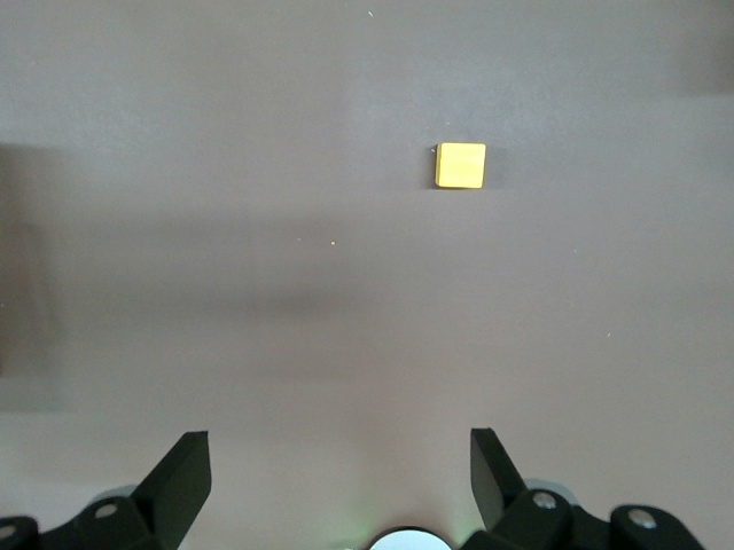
How far do the fingertips need to slide left or right to match up with the yellow block? I need it in millimetres. Right: 119 millimetres.
Tell me whether the hand should shift up or down, as the wrist camera sees it, to point at the yellow block. Up.
how far till the fingertips are even with the yellow block
I need it in millimetres. 367 millimetres.
